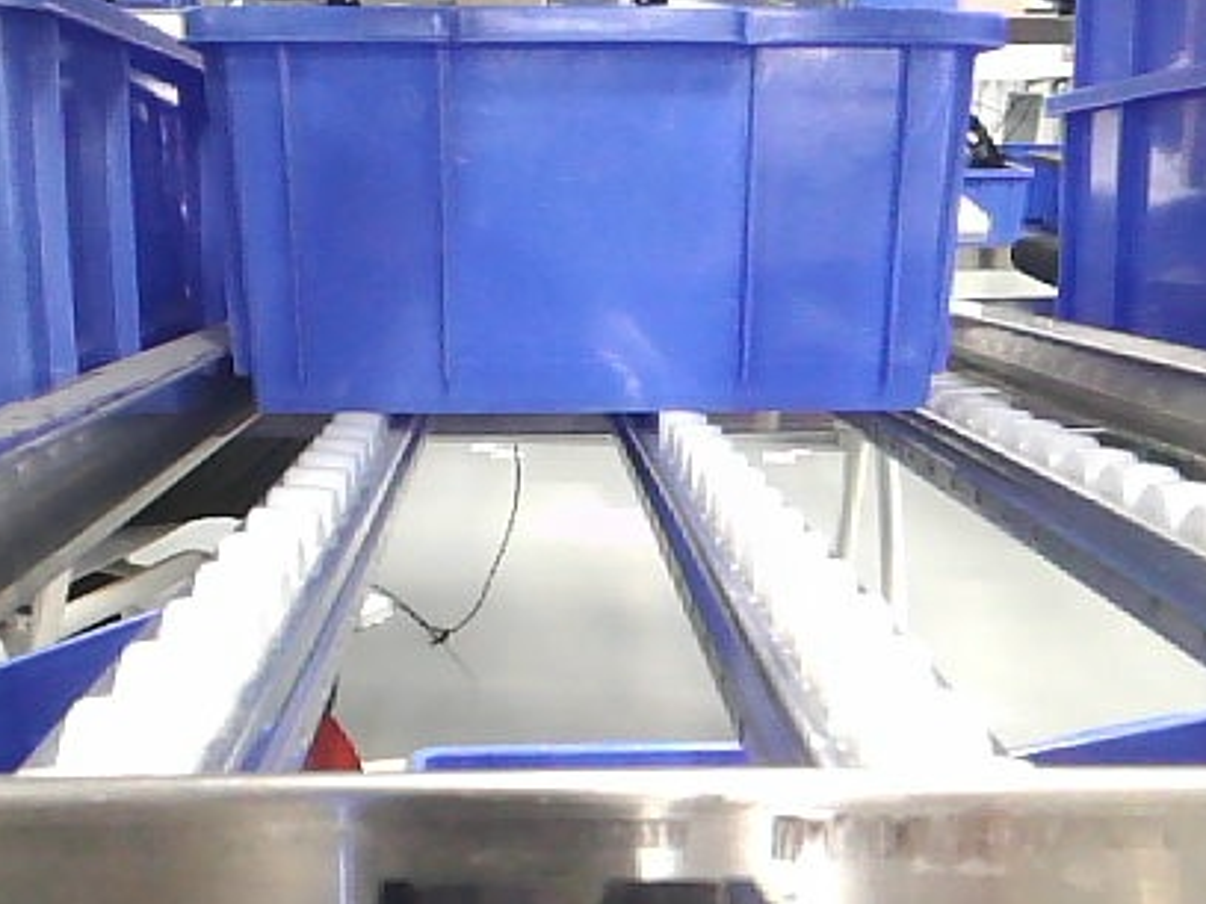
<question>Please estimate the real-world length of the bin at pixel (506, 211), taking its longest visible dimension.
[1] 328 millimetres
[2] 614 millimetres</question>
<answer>1</answer>
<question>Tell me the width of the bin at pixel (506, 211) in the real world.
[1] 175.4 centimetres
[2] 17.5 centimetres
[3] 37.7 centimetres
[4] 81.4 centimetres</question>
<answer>2</answer>
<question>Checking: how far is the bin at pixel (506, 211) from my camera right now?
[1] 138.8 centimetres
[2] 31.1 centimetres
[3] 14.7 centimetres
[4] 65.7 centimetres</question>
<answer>4</answer>
